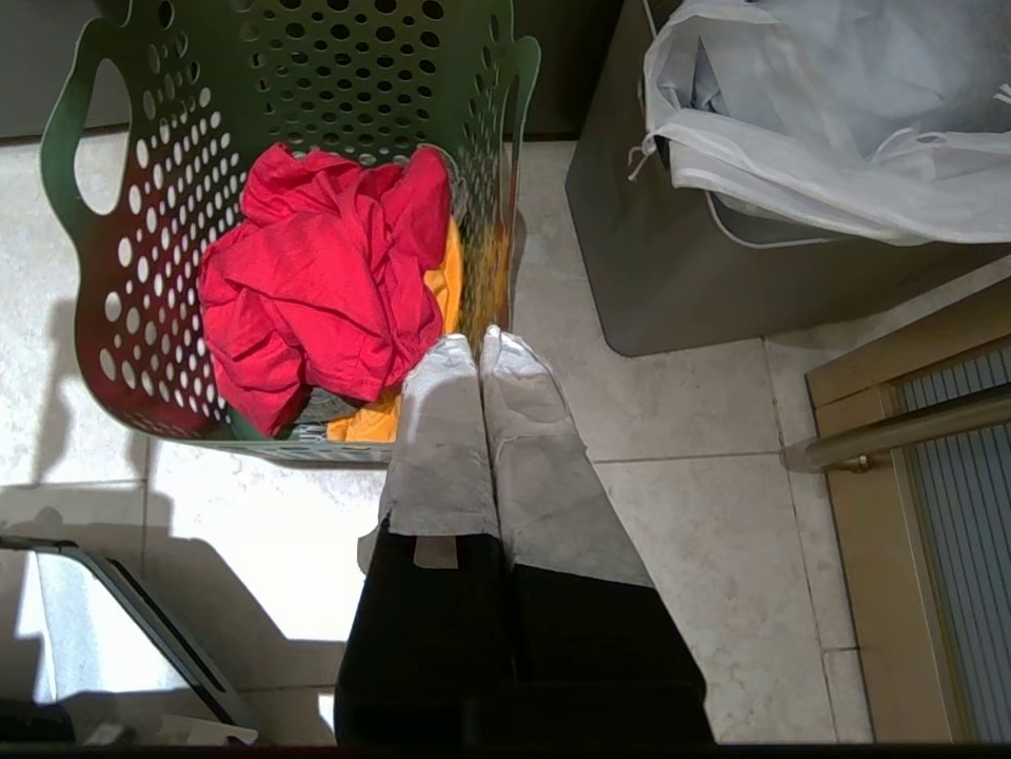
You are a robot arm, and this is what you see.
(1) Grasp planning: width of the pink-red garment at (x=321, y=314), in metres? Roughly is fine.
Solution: It's about 0.20 metres across.
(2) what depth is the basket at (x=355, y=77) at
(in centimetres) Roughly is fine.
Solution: Depth: 63 centimetres.
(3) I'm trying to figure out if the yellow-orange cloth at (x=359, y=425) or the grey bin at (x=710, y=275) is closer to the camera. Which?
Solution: The grey bin is nearer.
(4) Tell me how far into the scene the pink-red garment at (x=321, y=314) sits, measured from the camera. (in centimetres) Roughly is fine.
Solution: I'd say 53 centimetres.
